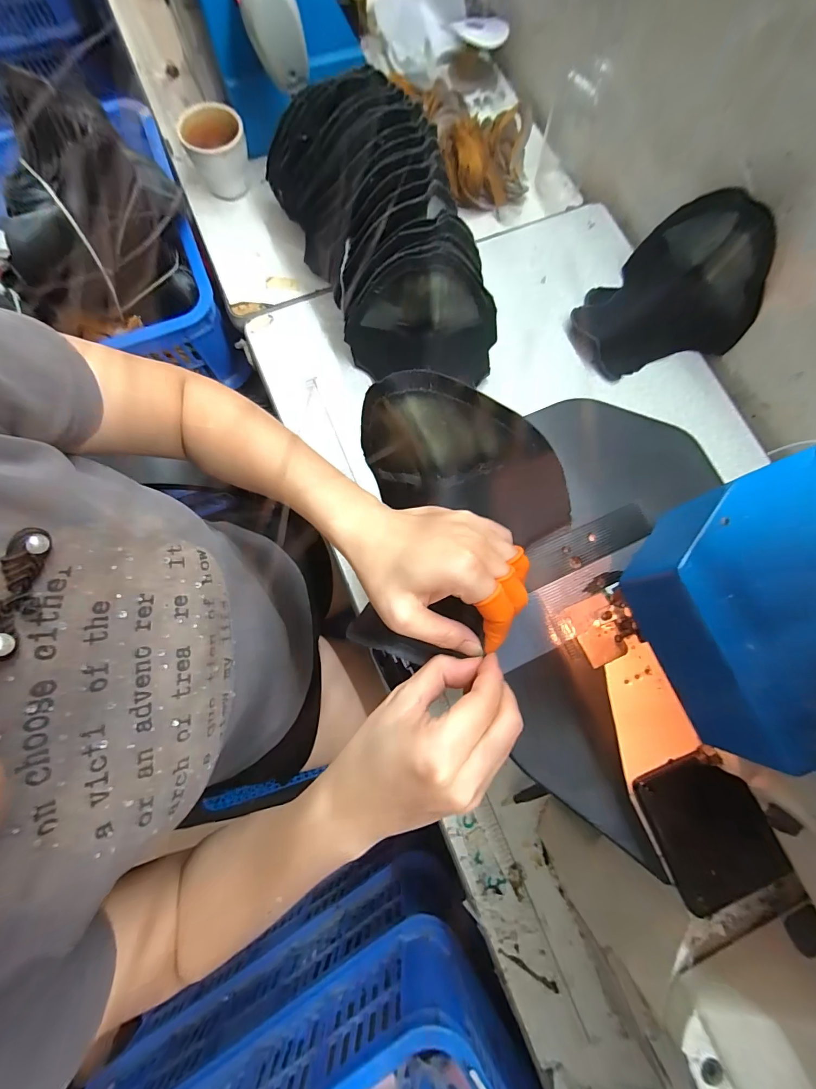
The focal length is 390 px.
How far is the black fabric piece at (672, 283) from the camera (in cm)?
44.3
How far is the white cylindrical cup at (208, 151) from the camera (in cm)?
52.7
